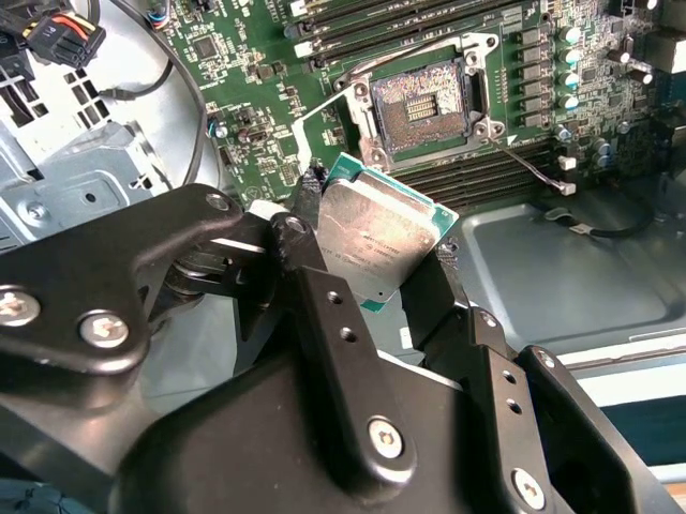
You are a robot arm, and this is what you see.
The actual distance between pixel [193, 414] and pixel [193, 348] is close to 0.249 m.
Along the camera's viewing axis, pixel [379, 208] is 0.137 m out.
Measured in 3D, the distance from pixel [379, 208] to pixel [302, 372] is 0.073 m.
